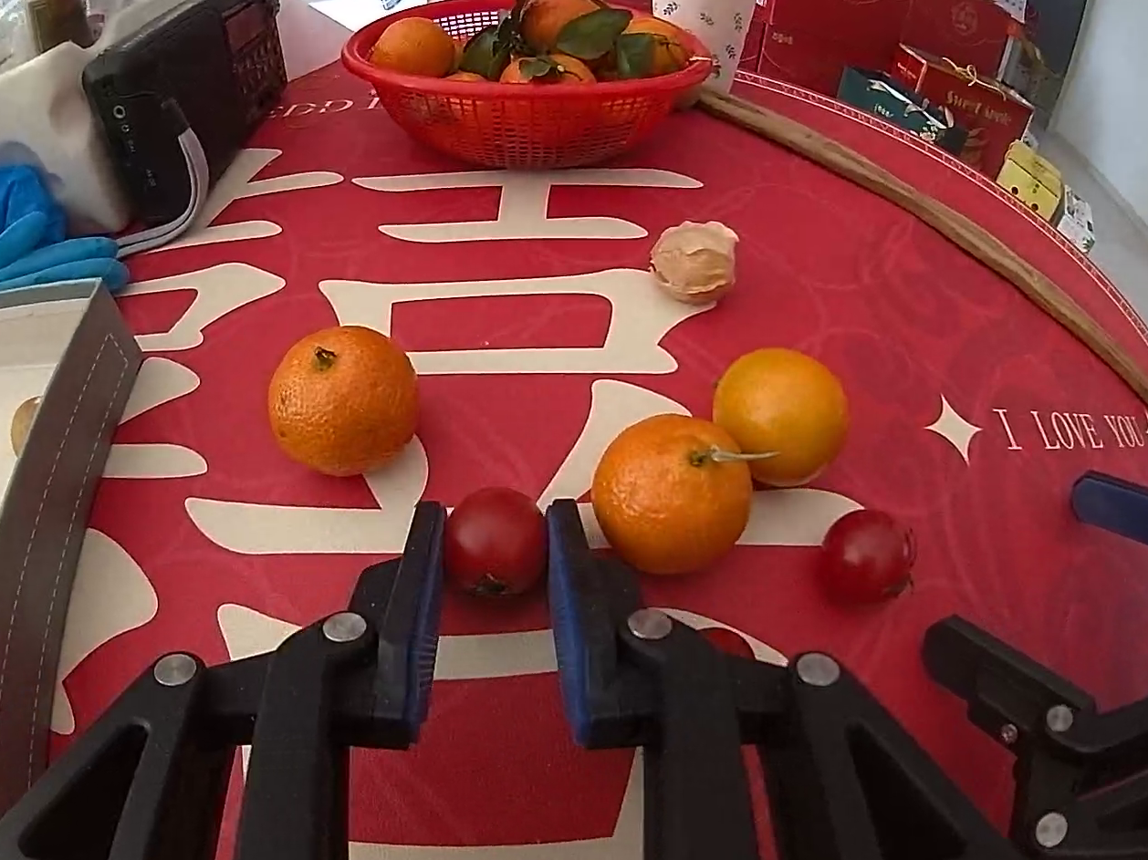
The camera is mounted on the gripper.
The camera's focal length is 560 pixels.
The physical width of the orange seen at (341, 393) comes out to 36 mm.
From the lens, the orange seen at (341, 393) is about 121 mm away.
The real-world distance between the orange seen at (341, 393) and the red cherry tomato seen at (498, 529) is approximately 45 mm.
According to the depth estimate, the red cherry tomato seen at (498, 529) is 106 mm from the camera.
